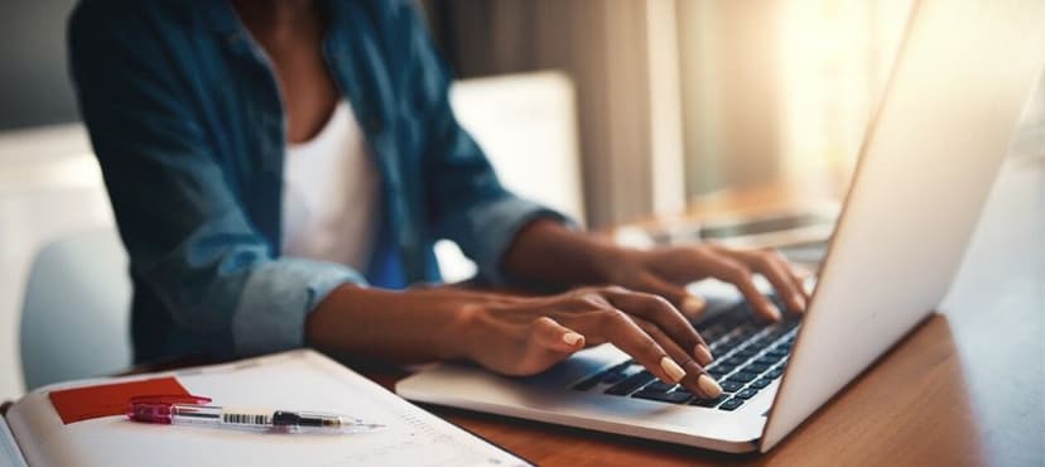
- distance from camera to the red sticky note: 35 inches.
- closer: the spot at pixel column 542, row 235 or the pen clip: The pen clip.
- the spot at pixel column 39, row 332 z distance from camera: 51 inches.
- distance from camera to the pen: 32 inches.
- lens-to-laptop keyboard distance: 36 inches.
- range the pen clip @ column 160, row 407 to the laptop keyboard @ column 730, row 366: 13 inches.
- 3D distance between the pen @ column 239, row 415 and the red sticky note @ column 109, row 398: 4 inches.
- camera range to the spot at pixel column 319, row 297: 40 inches.
